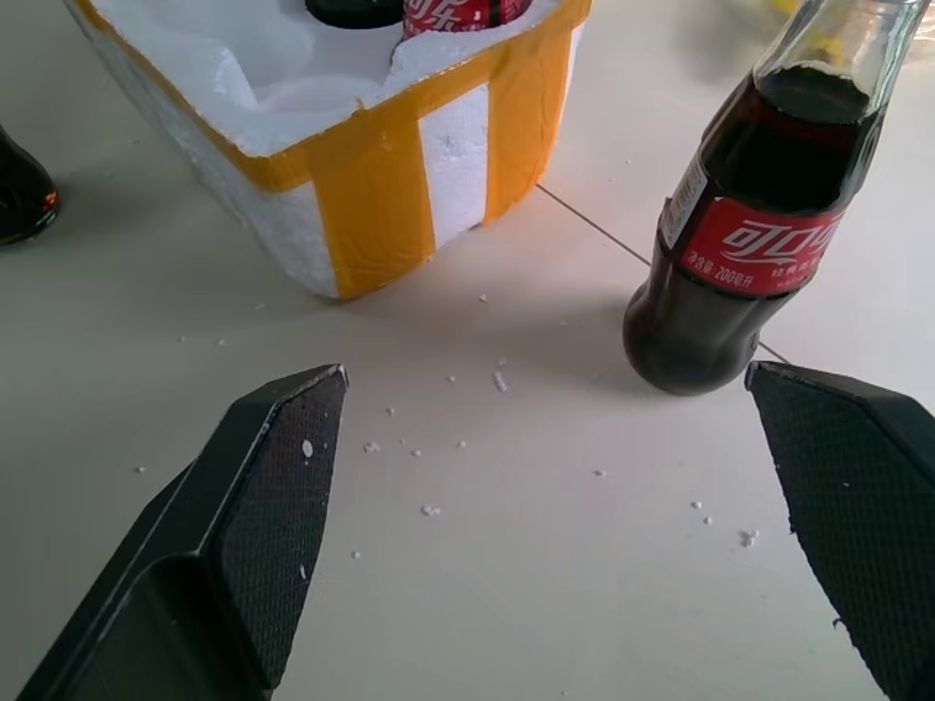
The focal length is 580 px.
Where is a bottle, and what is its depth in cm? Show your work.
Position in the image: (751, 218)
Opposite edges: (701, 145), (840, 219)
Size in the image = √((840 - 701)² + (219 - 145)²) = 157 px
Real size ≈ 4.6 cm
Depth = focal length × real size / size in the image = 580 × 4.6 / 157 = 17.0 cm
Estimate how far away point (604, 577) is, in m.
0.203
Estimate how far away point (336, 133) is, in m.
0.196
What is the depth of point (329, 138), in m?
0.196
